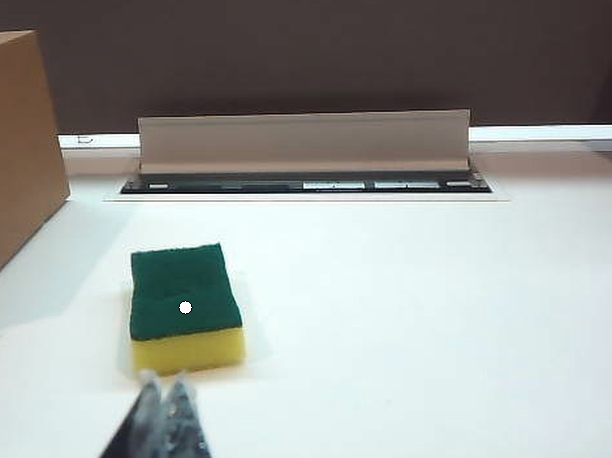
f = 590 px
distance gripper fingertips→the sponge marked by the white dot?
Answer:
292 millimeters
